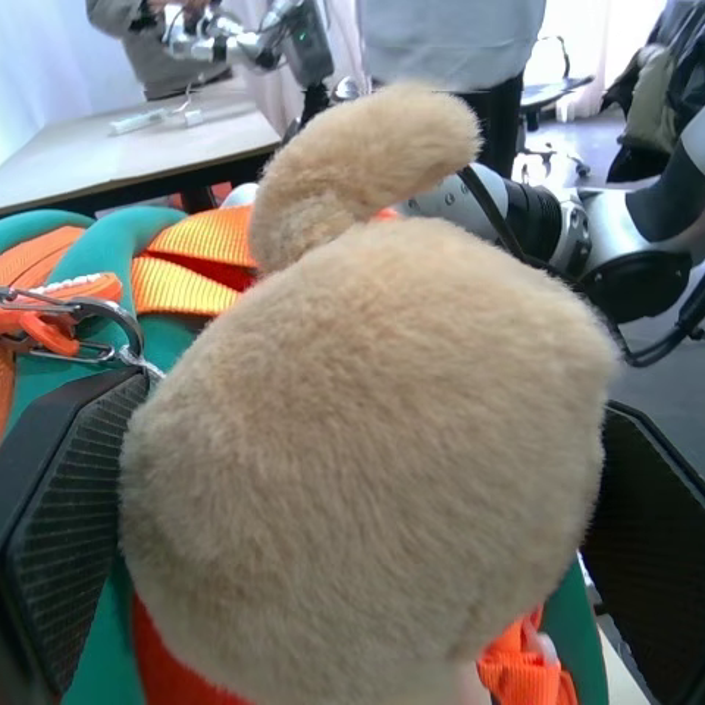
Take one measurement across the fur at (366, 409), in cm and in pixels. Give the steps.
True span ≈ 5.7 cm
Opposite edges: (212, 324), (584, 529)
Span in pixels = √((584 − 212)² + (529 − 324)²) = 425 px
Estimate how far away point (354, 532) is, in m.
0.068
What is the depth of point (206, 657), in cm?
7.5
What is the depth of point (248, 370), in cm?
7.4
